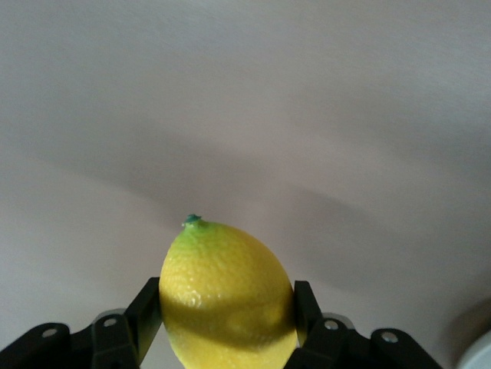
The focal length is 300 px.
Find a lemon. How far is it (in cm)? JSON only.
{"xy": [225, 291], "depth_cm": 11.6}
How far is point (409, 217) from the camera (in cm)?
22.2
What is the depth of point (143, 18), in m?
0.21
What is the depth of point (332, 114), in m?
0.21
